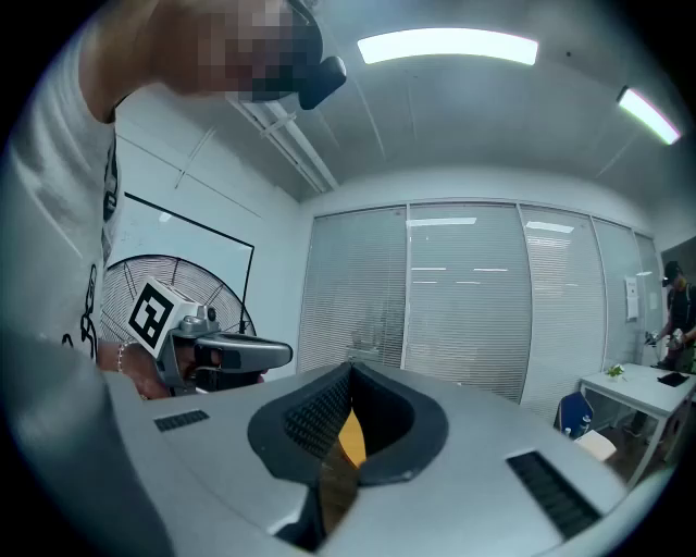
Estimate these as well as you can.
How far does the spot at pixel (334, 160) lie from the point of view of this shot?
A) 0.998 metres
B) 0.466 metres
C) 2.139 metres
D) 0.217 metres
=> C)
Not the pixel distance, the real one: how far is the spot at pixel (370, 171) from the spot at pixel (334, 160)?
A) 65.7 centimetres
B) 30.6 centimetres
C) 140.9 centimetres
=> A)
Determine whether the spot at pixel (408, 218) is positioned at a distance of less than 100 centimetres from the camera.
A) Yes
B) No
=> B)
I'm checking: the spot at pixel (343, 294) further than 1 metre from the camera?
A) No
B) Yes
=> B)
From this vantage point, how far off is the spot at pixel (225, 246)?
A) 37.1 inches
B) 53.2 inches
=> B)
